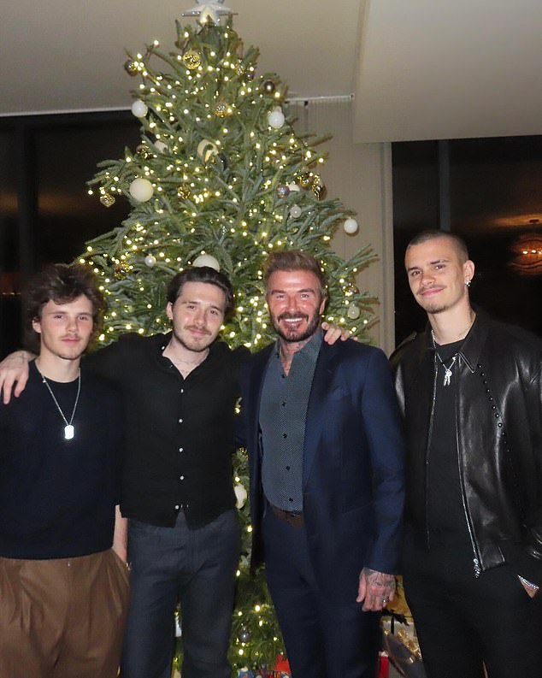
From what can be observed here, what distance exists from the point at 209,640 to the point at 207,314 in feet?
3.86

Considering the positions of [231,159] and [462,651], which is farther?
[231,159]

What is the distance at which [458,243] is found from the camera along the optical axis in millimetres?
2178

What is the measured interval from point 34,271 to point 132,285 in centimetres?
329

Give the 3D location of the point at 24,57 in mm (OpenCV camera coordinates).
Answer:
(-1684, -1921, 4520)

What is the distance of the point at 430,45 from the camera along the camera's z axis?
3.69m

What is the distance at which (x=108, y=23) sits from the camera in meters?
4.08

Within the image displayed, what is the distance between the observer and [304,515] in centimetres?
216

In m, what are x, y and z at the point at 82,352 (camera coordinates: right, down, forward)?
(-0.62, 0.05, 2.19)

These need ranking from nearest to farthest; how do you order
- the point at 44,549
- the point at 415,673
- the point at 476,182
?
the point at 44,549
the point at 415,673
the point at 476,182

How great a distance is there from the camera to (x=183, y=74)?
318 centimetres

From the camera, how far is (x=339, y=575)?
7.06ft

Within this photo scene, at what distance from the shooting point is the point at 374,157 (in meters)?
5.48

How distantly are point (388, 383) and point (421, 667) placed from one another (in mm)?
1442

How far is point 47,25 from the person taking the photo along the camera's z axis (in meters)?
4.07

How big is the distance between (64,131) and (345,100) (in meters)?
2.56

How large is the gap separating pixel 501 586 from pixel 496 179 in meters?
4.81

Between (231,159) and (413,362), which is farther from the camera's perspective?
(231,159)

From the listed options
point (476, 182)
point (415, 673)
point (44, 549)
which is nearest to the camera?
point (44, 549)

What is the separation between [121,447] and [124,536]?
33cm

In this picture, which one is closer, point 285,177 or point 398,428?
point 398,428

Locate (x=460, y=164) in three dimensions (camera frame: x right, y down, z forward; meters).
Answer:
(1.70, -1.57, 5.95)

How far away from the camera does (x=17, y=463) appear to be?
2008 millimetres
